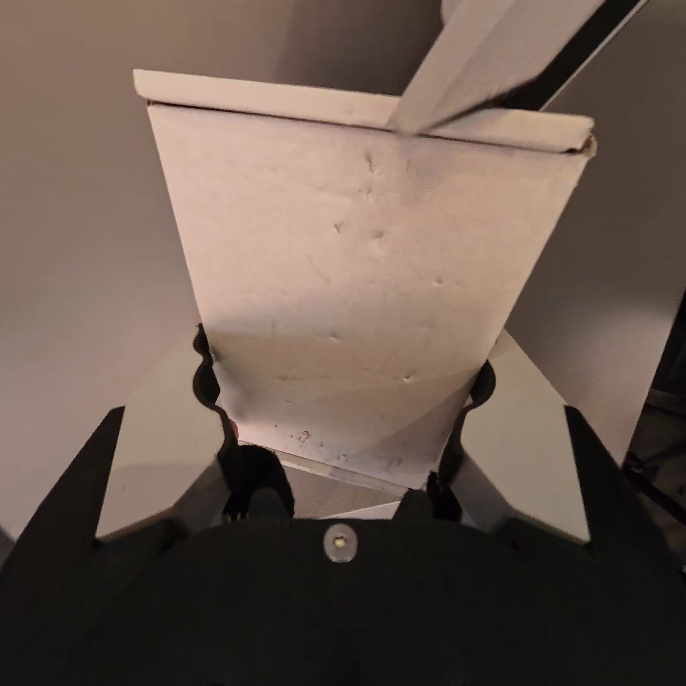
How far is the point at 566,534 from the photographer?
54mm

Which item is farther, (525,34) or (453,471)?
(453,471)

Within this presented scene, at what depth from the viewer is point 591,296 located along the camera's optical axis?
0.23 metres

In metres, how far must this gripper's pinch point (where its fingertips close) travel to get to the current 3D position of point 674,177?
0.26

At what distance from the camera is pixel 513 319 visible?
0.741ft

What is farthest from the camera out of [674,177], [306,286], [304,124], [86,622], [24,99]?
[674,177]

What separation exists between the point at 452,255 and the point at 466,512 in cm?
6.5

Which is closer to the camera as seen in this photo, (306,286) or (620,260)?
(306,286)

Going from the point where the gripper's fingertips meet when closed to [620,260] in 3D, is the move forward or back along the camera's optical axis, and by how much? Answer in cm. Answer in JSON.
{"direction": "forward", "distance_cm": 6.9}

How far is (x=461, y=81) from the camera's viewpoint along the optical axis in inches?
2.07

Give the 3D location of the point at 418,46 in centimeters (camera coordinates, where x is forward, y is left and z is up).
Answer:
(15.0, -4.0, 15.5)

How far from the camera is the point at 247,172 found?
0.07 metres

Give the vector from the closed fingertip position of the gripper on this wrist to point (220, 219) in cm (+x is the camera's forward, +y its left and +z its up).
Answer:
(-6.8, 3.6, 2.1)

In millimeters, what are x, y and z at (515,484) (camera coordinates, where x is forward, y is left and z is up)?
(62, -37, -30)

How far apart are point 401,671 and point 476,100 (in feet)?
0.30

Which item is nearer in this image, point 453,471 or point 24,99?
point 453,471

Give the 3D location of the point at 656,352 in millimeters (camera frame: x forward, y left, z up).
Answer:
(266, -289, -9)

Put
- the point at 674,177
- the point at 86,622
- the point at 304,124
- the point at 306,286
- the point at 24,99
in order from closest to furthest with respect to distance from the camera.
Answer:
the point at 86,622
the point at 304,124
the point at 306,286
the point at 24,99
the point at 674,177

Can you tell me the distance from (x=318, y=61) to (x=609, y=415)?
0.38 metres

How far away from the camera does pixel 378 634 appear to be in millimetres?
40

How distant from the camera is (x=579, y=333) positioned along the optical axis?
24.2 centimetres

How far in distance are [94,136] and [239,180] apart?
0.13 m

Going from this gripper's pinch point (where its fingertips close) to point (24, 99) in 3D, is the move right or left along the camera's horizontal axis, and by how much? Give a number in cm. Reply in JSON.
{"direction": "left", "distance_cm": 14.7}

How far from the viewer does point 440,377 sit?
0.329 ft

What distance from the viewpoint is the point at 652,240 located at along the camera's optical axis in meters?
0.22

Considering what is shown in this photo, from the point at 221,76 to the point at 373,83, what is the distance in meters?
0.08
